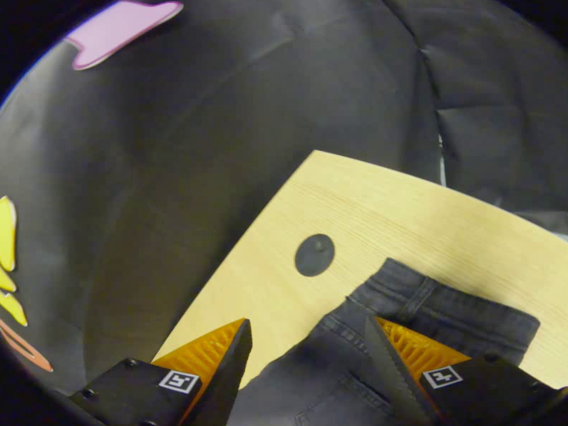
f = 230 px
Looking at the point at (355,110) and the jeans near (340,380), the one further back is the point at (355,110).
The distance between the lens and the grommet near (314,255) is 9.4 inches.
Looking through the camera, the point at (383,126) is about 15.1 inches away.
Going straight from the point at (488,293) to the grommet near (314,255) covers 6.9 inches.
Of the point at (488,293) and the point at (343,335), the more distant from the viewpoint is the point at (343,335).
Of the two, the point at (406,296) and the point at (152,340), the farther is the point at (152,340).
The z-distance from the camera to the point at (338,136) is 14.9 inches.
